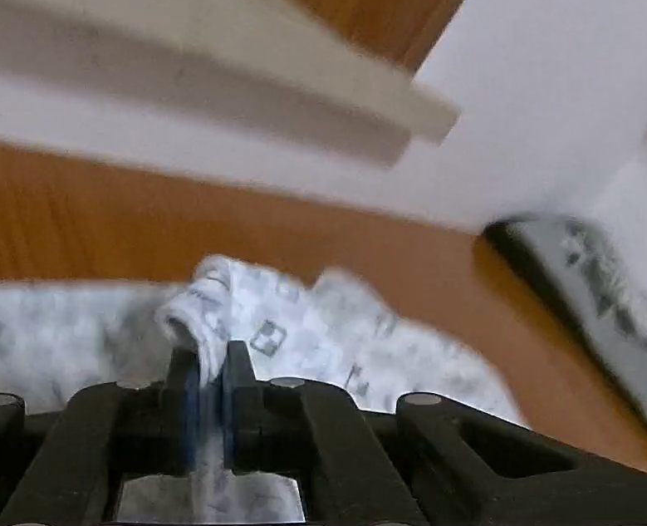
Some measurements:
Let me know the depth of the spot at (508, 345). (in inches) about 18.4 in
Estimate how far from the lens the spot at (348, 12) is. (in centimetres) about 34.9 cm
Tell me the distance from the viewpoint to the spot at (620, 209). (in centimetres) about 84.1 cm
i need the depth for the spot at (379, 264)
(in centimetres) about 43.1 cm
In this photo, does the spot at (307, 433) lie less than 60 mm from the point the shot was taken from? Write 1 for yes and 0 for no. 0
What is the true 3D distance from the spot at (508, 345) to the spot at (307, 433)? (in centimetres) about 40.4 cm
